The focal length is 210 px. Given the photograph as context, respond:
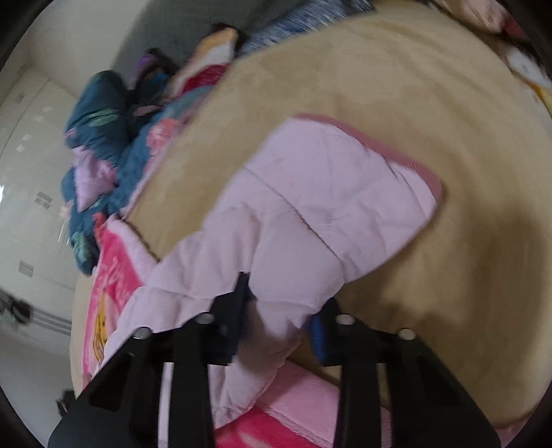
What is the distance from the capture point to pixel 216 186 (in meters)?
0.233

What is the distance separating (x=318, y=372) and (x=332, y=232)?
8.4 centimetres

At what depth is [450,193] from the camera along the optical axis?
97 millimetres

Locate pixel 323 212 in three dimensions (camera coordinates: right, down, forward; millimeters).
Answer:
(30, -8, 124)

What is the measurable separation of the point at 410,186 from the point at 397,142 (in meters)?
0.052

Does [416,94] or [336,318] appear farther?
[416,94]

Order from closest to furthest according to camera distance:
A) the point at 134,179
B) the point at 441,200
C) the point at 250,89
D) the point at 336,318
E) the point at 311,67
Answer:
1. the point at 336,318
2. the point at 441,200
3. the point at 311,67
4. the point at 250,89
5. the point at 134,179

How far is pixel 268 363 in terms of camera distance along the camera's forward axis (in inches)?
3.67

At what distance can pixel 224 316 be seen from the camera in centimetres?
8.0

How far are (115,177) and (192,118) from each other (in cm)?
32.3

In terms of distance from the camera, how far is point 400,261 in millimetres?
104

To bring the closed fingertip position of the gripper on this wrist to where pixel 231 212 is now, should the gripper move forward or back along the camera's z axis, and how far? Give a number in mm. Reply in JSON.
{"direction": "forward", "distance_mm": 32}

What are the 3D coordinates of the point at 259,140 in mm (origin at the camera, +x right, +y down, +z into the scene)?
(-17, -98, 225)

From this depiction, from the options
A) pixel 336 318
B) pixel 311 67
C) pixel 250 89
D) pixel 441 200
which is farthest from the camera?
pixel 250 89

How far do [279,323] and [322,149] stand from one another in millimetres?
116

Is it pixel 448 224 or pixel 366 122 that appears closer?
pixel 448 224

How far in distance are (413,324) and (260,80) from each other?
1.327 feet

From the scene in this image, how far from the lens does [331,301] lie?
0.299 feet

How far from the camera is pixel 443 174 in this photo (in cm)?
10.3

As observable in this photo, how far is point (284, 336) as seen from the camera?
0.089 metres

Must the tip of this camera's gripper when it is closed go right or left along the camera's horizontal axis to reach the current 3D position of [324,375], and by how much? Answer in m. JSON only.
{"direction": "right", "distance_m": 0.029}

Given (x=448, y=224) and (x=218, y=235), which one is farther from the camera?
(x=218, y=235)

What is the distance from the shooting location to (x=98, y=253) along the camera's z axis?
0.535 m

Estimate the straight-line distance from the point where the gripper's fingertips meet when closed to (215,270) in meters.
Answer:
0.047

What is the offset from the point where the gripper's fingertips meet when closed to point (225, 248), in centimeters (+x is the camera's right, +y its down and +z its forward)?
(-3.6, -2.1, 2.0)

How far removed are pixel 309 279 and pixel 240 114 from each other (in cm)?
28.1

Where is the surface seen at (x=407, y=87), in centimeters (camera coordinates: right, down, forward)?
(12.8, -13.3, 13.9)
